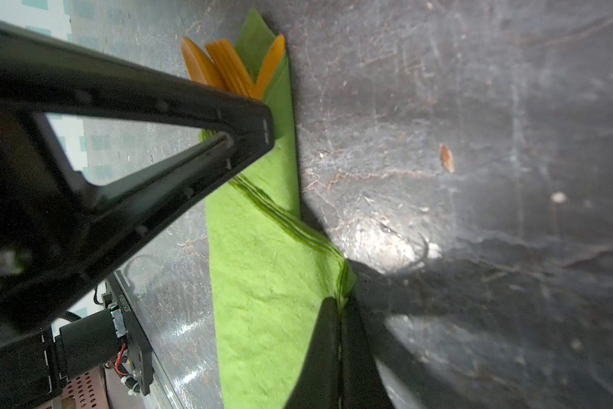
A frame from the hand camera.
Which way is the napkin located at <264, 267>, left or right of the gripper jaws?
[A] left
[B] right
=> A
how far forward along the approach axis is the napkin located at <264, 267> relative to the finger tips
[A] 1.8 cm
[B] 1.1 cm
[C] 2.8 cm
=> C
